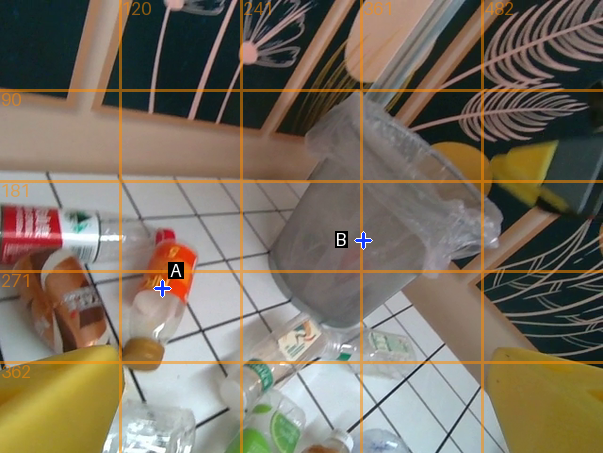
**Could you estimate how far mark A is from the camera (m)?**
0.420

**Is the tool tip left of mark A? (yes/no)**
no

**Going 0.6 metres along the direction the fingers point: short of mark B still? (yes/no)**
no

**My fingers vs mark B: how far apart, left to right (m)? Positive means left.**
-0.084

